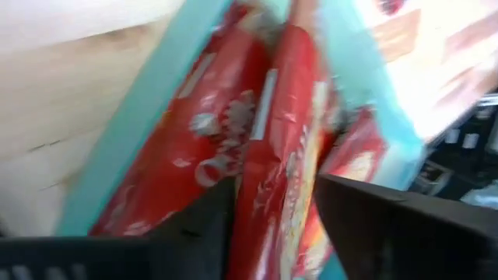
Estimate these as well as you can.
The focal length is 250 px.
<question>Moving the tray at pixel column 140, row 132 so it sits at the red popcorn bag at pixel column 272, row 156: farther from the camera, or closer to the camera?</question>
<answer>Closer.</answer>
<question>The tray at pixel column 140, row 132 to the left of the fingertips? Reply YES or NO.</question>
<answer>YES.</answer>
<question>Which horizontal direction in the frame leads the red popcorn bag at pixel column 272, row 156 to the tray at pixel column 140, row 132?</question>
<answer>Left.</answer>
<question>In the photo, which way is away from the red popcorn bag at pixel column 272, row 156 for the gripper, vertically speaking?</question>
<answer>Down.</answer>
